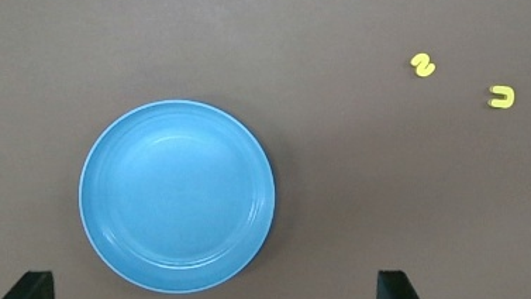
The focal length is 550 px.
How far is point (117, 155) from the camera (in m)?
0.563
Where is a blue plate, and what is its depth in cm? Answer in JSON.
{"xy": [178, 195], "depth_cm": 56.7}
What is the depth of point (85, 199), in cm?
55.3
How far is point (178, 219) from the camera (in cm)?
56.7
